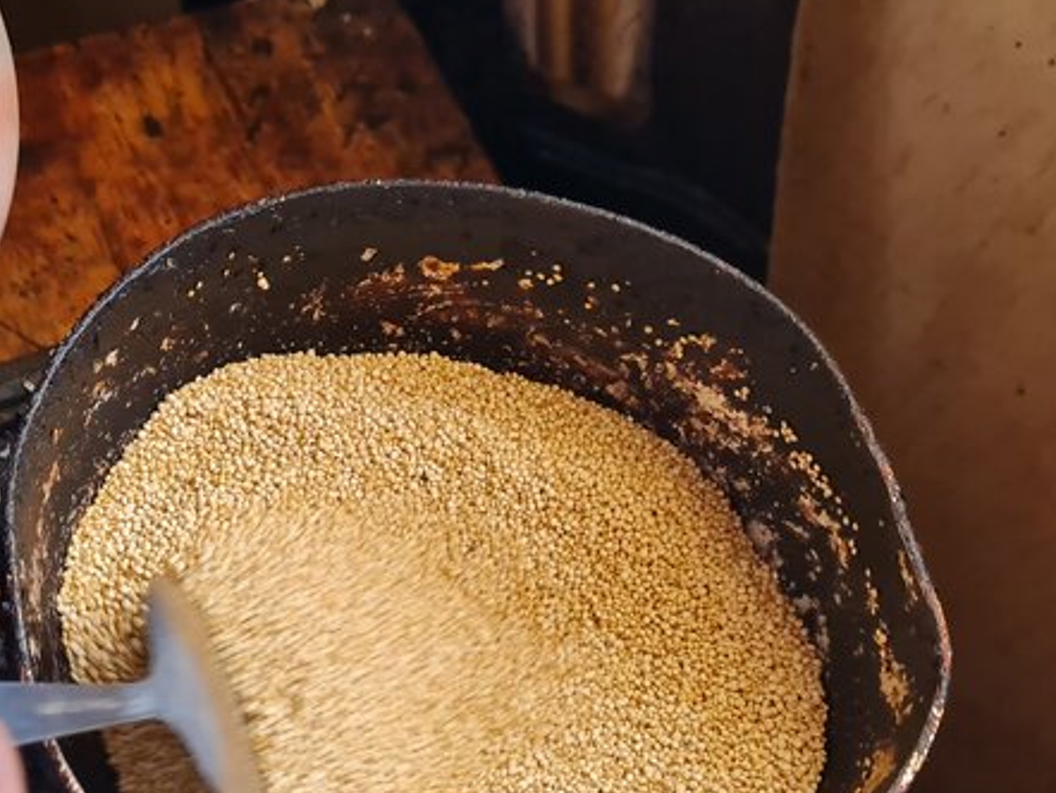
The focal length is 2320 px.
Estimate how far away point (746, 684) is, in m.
0.476
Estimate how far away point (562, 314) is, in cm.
50.3
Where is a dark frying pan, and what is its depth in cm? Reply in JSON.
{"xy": [569, 340], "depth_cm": 50.8}
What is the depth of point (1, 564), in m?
0.430
